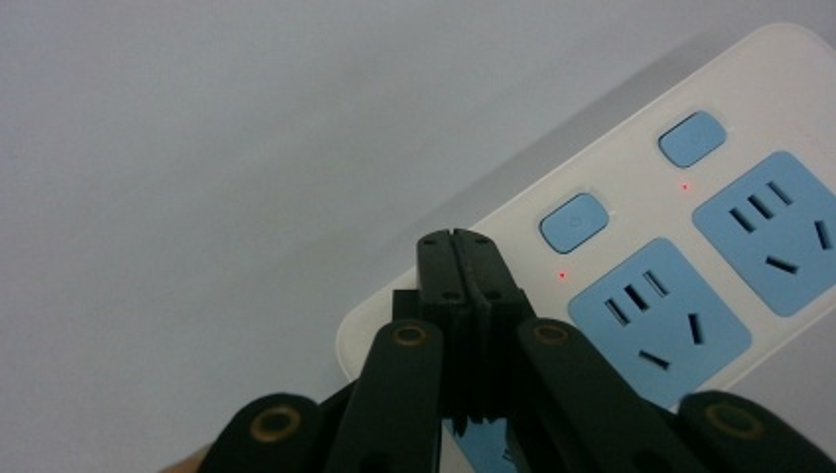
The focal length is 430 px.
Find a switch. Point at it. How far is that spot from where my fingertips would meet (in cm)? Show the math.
Where the fingertips would meet: pixel (454, 265), depth ≈ 11.4 cm
Switch: pixel (574, 221), depth ≈ 11.8 cm
Ahead = object depth − fingertip depth = 11.8 − 11.4 = 0.4 cm
Right of the fingertips ≈ 3.3 cm
Down from the fingertips ≈ -1.2 cm
Straight-line distance = √(ahead² + right² + down²) = √(0.4² + 3.3² + (-1.2)²) = 3.5 cm
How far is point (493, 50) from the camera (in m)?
0.166
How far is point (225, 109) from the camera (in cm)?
17.0
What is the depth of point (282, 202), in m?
0.159
